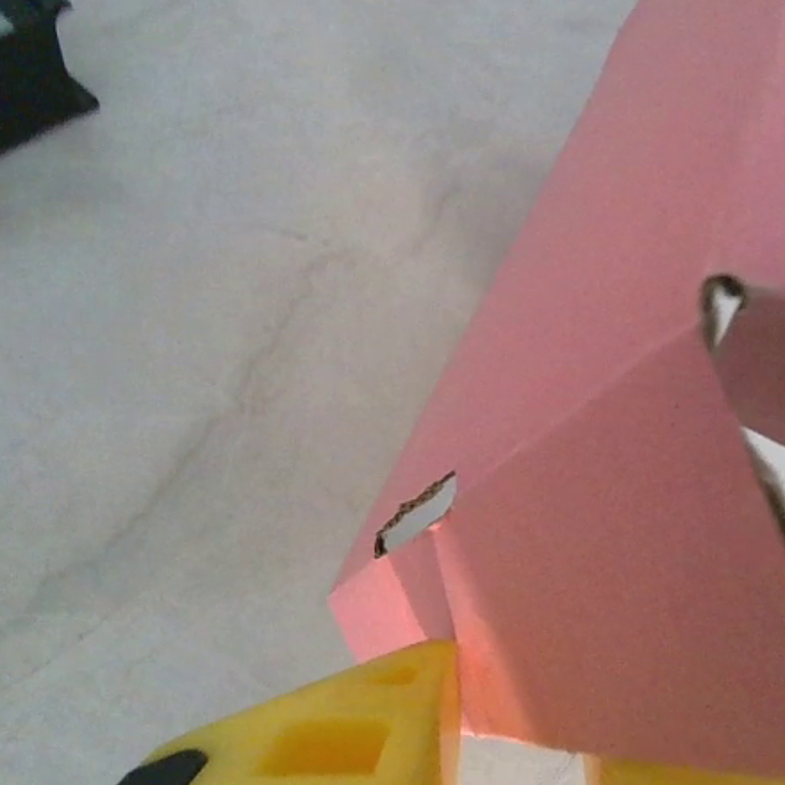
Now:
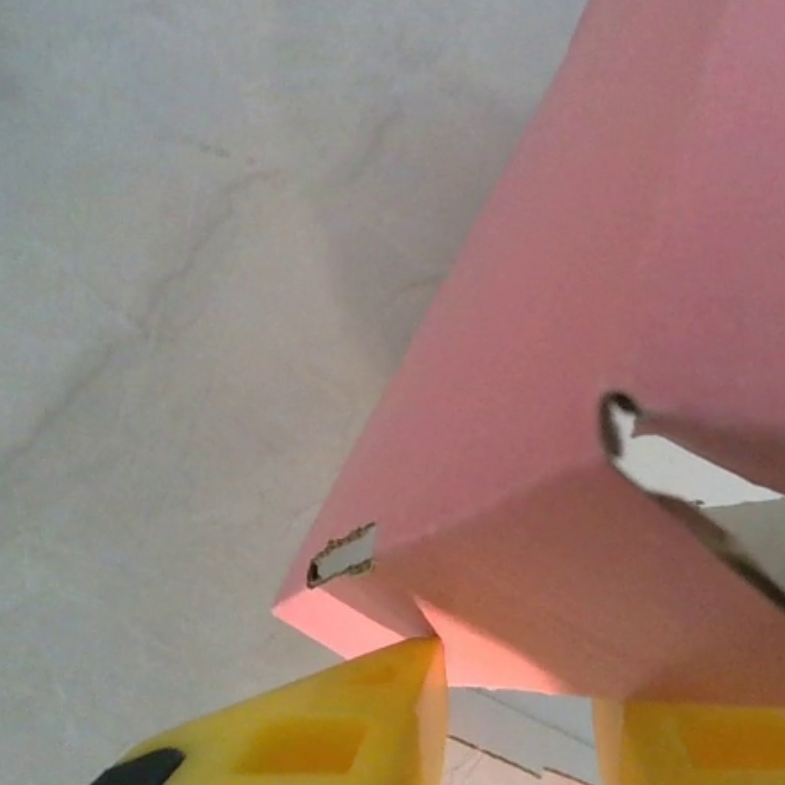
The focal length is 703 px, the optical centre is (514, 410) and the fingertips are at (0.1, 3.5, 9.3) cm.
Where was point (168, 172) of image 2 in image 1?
[255, 257]
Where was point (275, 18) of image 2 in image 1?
[344, 108]
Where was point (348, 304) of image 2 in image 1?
[415, 369]
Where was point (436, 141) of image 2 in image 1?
[490, 211]
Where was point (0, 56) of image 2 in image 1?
[111, 162]
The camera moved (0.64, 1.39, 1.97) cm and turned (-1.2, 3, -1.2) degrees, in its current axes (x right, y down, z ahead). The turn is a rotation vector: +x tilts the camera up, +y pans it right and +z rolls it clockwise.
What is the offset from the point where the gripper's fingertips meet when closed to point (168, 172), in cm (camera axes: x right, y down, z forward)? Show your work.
In image 1: (255, 257)
Lens distortion: small
Without the rotation = (255, 257) rotated by (1.2, -3, 1.2) degrees = (214, 232)
Parallax in y = 232 − 172 = 60 px
Pixels from centre = 232 − 410 = -178 px
Depth = (focal length × move down − pixels from centre × move ahead) / parallax = (703 × 1.39 − (-178) × 1.97) / 60 = (977.17 − (-350.66)) / 60 = 1327.83 / 60 = 22.1 cm
Right of the camera = (x − centre x) × depth / focal length = (168 − 514) × 22.1 / 703 = -10.9 cm
Down from the camera = (y − centre y) × depth / focal length = (172 − 410) × 22.1 / 703 = -7.5 cm
From the fingertips = (right, down, depth) − fingertips = (-10.9, -7.5, 22.1) − (0.1, 3.5, 9.3) = (-11.0, -11.0, 12.8) cm
Would the fingertips close on that exact spot? no
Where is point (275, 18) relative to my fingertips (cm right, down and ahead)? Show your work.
In image 1: (344, 108)
Lens distortion: small
Without the rotation = (344, 108) rotated by (1.2, -3, 1.2) degrees = (309, 82)
Parallax in y = 82 − 18 = 64 px
Pixels from centre = 82 − 410 = -328 px
Depth = (focal length × move down − pixels from centre × move ahead) / parallax = (703 × 1.39 − (-328) × 1.97) / 64 = (977.17 − (-646.16)) / 64 = 1623.33 / 64 = 25.4 cm
Right of the camera ≈ -8.7 cm
Down from the camera ≈ -14.4 cm
From the fingertips = (right, down, depth) − fingertips = (-8.7, -14.4, 25.4) − (0.1, 3.5, 9.3) = (-8.8, -17.9, 16.1) cm
Would the fingertips close on that exact spot? no
